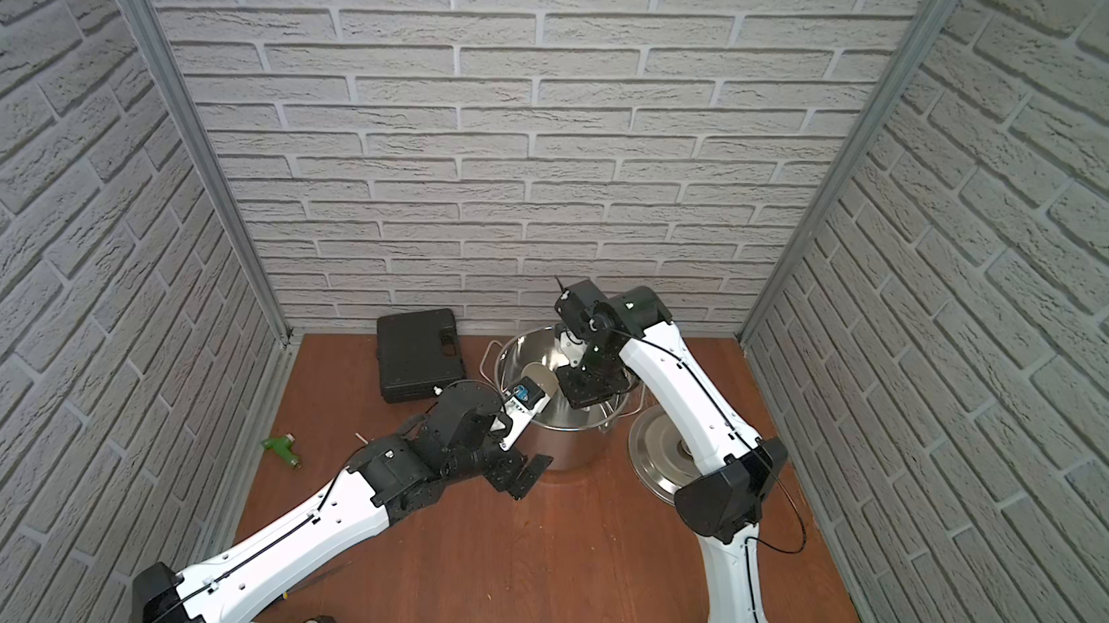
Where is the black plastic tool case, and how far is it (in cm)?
(409, 344), 114.9 cm
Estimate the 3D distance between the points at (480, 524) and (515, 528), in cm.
6.7
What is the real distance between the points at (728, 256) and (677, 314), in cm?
19.3
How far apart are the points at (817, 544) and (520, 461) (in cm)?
66.9
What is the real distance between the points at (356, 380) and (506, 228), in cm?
48.4
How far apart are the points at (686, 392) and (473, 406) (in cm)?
24.6
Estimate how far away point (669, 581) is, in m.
0.854
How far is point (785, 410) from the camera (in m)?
1.114
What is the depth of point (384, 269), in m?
1.127
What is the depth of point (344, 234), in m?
1.054
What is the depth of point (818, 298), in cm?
100.3
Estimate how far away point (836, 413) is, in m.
0.945
